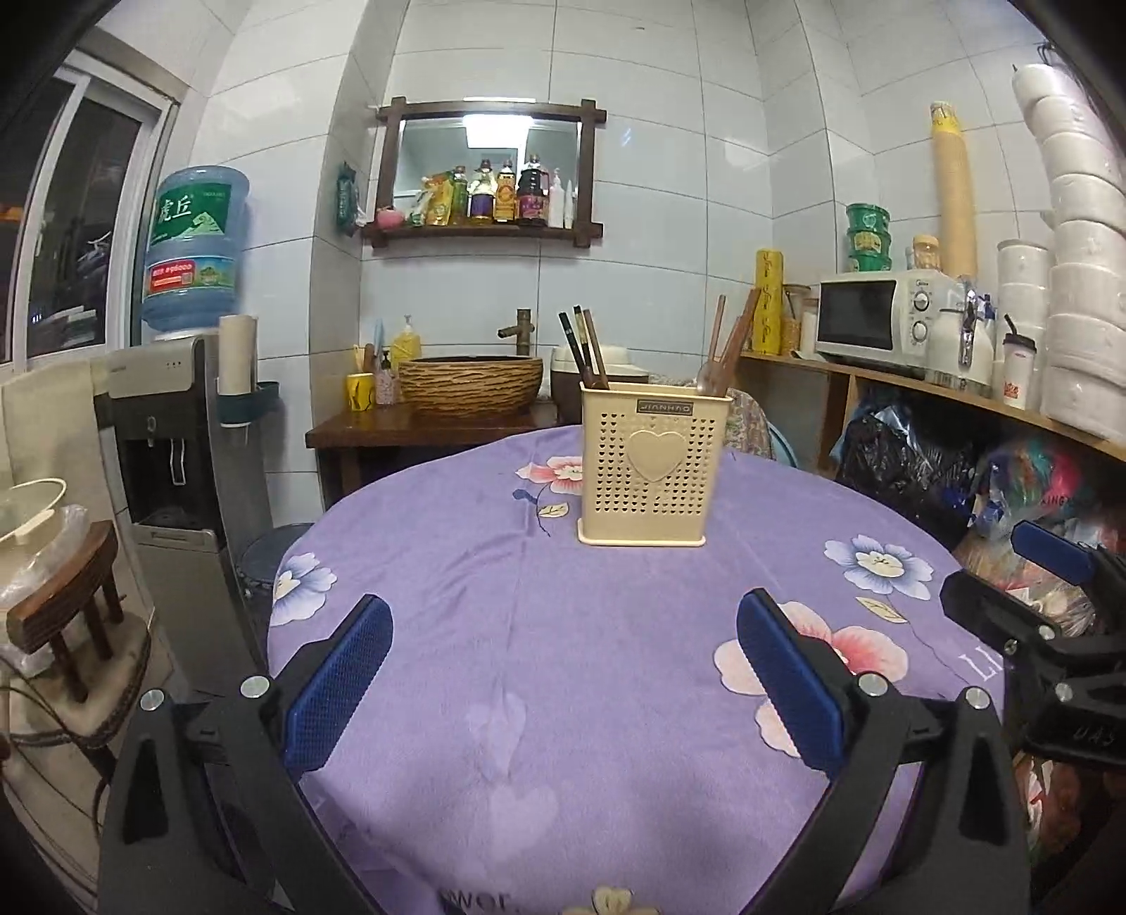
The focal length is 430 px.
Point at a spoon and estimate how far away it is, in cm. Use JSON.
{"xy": [709, 376], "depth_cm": 42.1}
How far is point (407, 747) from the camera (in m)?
0.186
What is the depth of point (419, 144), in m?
1.083
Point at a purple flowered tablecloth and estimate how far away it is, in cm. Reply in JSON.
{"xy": [563, 668], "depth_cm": 25.8}
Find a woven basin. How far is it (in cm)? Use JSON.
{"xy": [469, 383], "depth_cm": 94.5}
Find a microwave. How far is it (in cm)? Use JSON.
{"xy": [879, 313], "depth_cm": 82.3}
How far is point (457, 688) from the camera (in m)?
0.234
